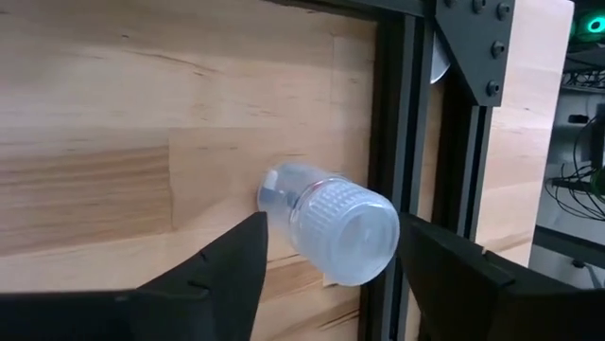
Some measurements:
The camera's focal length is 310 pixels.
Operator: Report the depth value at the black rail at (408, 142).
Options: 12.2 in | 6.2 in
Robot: 6.2 in
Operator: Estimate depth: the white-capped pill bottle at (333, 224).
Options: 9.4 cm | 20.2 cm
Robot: 9.4 cm
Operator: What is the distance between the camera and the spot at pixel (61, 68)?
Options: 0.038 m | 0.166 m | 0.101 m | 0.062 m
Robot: 0.101 m
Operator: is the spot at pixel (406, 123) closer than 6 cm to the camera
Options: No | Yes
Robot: No
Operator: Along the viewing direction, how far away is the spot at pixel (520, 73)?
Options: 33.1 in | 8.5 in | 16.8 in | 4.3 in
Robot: 8.5 in
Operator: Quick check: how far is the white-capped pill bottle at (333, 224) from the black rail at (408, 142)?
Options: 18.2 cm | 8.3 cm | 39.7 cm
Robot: 8.3 cm
